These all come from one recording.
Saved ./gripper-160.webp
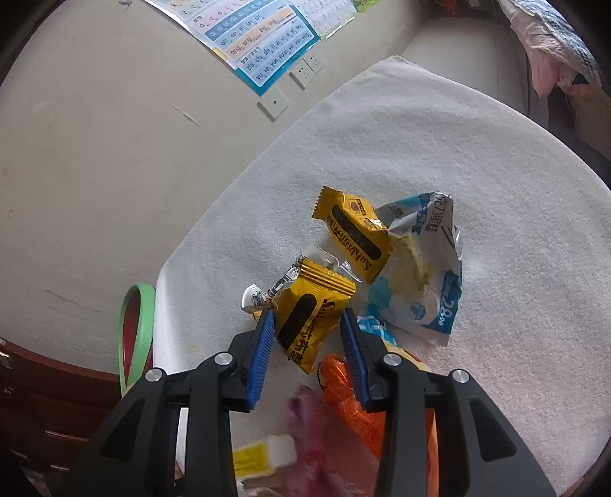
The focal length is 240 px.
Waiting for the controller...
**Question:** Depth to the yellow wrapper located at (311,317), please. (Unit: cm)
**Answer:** 12.3 cm

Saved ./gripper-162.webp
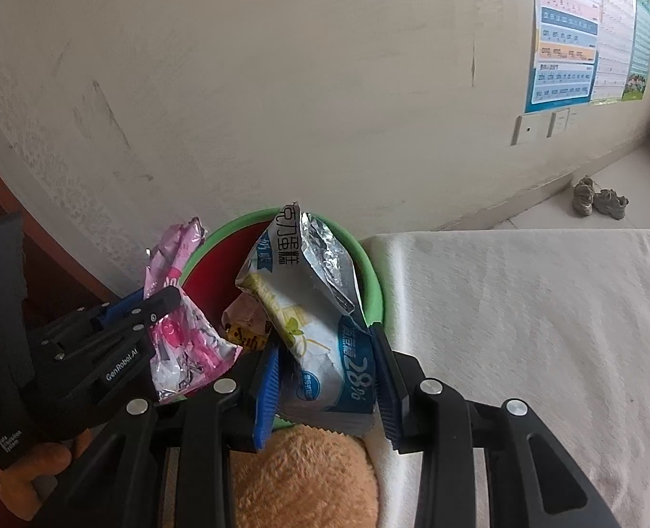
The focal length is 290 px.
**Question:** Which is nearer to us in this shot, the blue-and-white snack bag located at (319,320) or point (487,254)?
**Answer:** the blue-and-white snack bag located at (319,320)

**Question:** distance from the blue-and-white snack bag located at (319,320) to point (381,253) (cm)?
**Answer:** 20.8 cm

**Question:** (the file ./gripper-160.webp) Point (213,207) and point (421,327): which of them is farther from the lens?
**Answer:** point (213,207)

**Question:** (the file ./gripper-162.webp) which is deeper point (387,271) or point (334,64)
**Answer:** point (334,64)

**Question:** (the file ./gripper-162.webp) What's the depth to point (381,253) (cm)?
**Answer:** 29.9 cm

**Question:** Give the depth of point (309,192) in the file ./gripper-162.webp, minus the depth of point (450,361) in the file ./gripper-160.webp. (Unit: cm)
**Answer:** 40.2 cm

